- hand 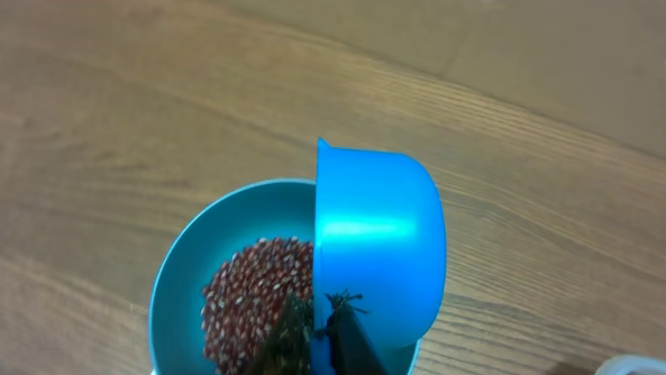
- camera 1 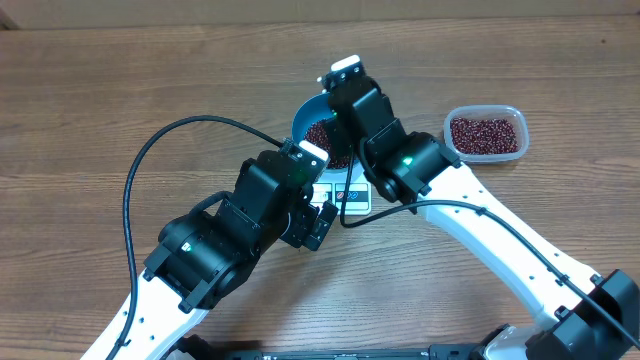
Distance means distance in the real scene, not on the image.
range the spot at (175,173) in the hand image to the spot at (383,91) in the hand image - 254 mm
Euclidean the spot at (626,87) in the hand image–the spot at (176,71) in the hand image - 501 mm
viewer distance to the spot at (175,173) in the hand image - 360 mm
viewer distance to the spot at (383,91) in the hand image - 442 mm
